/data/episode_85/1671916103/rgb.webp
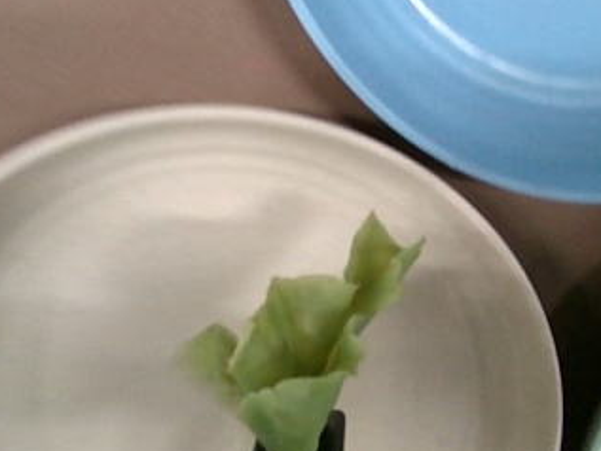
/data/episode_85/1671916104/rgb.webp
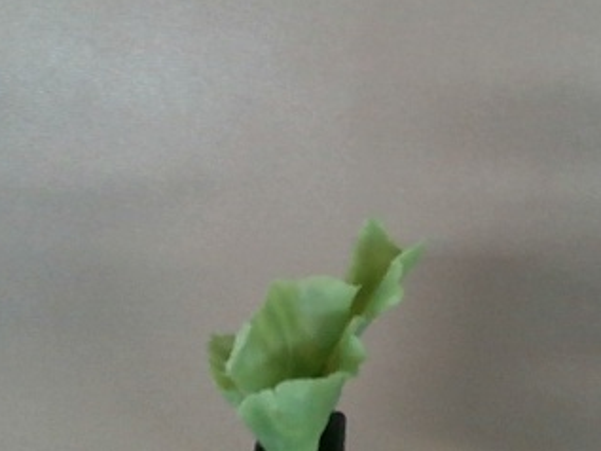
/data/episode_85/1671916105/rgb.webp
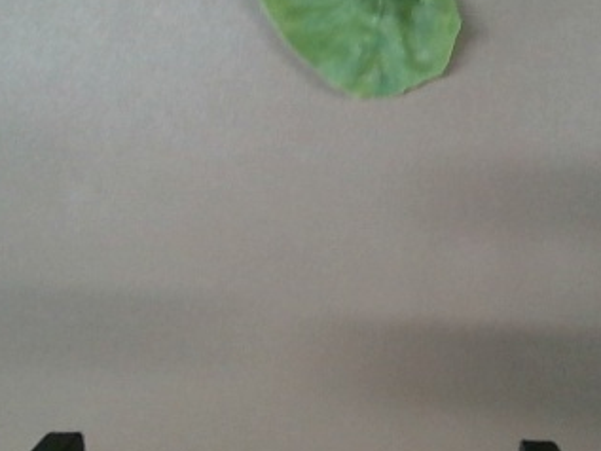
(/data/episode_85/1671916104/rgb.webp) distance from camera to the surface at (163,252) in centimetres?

around 33.0 cm

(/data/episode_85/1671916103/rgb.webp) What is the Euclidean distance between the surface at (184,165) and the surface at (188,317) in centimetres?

around 4.6 cm

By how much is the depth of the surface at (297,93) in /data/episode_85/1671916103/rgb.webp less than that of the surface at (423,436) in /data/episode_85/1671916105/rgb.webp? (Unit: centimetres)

12.9 cm

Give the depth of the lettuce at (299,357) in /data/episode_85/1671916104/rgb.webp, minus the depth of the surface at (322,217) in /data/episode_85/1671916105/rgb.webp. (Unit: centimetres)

-17.3 cm

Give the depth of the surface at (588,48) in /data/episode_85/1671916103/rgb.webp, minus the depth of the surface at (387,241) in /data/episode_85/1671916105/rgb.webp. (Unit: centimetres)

-12.2 cm

